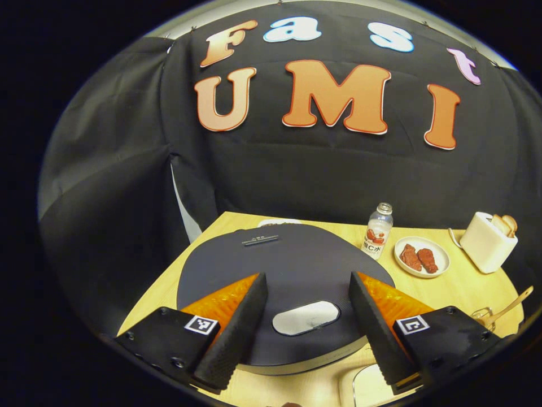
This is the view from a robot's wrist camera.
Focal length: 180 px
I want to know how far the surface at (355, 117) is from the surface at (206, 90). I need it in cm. 62.0 cm.
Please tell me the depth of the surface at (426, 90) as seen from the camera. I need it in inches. 12.6 in.
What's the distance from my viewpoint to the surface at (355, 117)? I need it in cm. 47.3 cm.
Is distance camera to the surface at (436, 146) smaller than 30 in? Yes.
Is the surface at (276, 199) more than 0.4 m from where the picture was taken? Yes.
